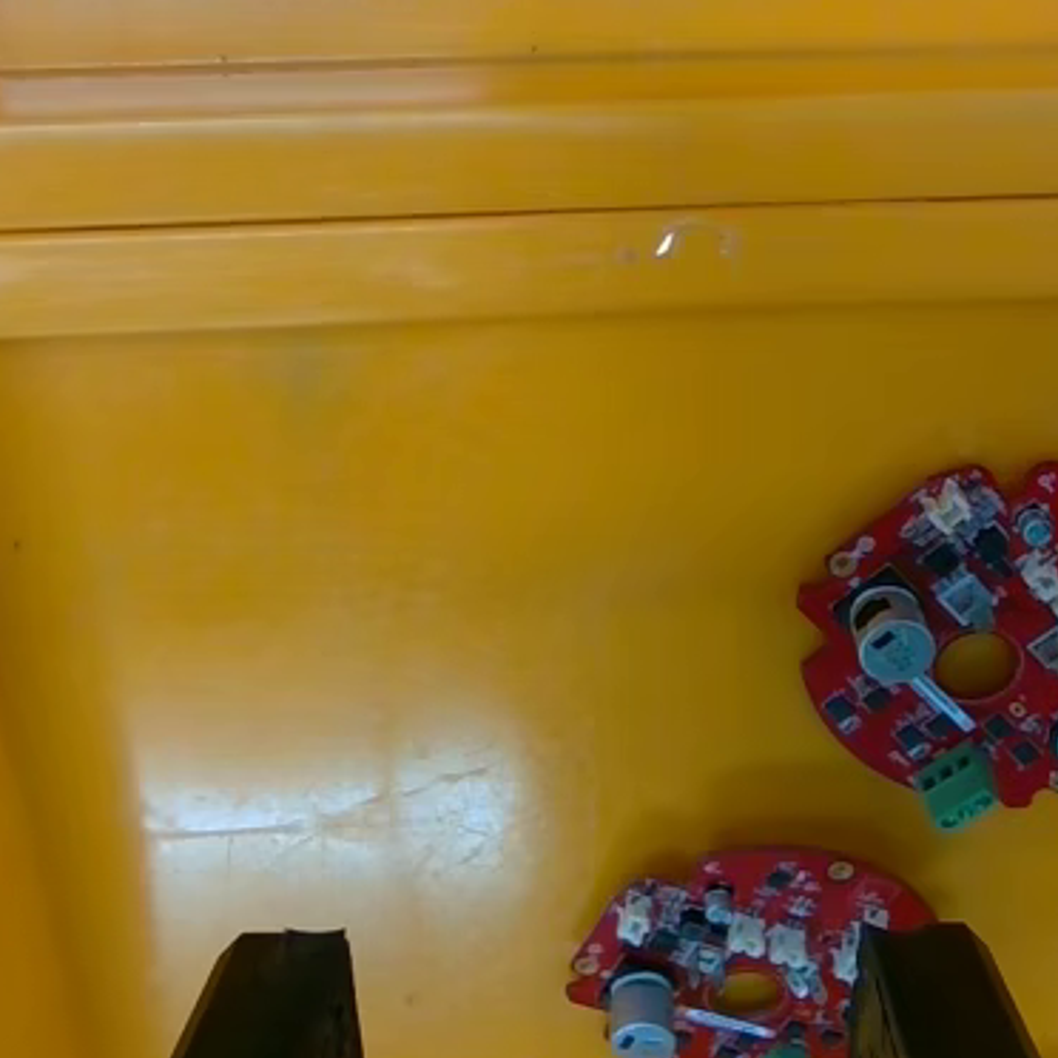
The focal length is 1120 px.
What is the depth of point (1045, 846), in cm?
28.4
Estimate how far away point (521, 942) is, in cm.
28.4
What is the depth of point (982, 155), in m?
0.16
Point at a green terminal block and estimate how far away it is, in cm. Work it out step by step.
Location: (954, 789)
Edge pixels: (927, 805), (989, 770)
Size in the image = √((989 - 927)² + (805 - 770)²) = 71 px
True size ≈ 1.7 cm
Depth = focal length · true size / size in the image = 1120 · 1.7 / 71 = 26.8 cm
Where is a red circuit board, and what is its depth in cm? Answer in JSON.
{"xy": [817, 914], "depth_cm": 26.8}
